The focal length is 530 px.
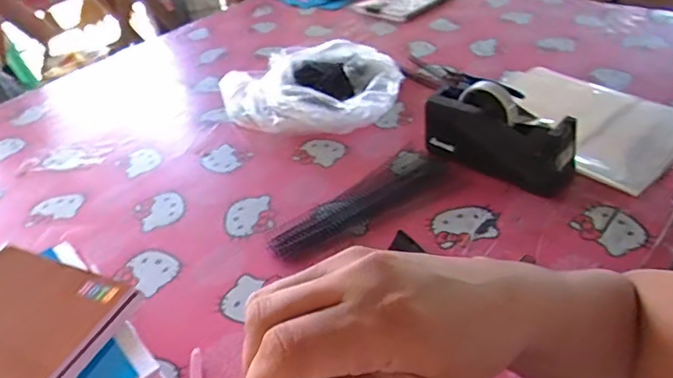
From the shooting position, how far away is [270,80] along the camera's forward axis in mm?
939

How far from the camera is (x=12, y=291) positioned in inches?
22.54

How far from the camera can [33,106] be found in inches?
43.29

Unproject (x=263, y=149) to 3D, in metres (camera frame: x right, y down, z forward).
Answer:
(-0.120, -0.065, 0.872)

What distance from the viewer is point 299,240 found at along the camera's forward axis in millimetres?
680

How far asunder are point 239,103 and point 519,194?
0.505 metres

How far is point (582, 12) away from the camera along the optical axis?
3.800 feet

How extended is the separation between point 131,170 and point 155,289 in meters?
0.288

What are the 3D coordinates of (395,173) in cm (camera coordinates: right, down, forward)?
(8.5, -2.3, 77.2)

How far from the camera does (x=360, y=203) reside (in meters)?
0.718

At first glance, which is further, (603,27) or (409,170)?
(603,27)

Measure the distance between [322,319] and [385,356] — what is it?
24 mm

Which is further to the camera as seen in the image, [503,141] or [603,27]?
[603,27]

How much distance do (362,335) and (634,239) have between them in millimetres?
574

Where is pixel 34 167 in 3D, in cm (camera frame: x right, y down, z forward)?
(-52.2, -3.7, 92.0)

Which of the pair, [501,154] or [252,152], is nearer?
[501,154]

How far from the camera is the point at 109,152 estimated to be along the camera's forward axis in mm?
918

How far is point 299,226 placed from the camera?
704 mm

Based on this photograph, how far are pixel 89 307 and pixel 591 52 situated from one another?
0.991m

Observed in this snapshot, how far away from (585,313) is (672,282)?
0.251 feet

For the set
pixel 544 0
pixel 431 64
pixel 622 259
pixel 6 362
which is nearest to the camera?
pixel 6 362

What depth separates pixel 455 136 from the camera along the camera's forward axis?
2.438 feet

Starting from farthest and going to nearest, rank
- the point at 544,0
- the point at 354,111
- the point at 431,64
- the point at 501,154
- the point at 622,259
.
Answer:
the point at 544,0 → the point at 431,64 → the point at 354,111 → the point at 501,154 → the point at 622,259
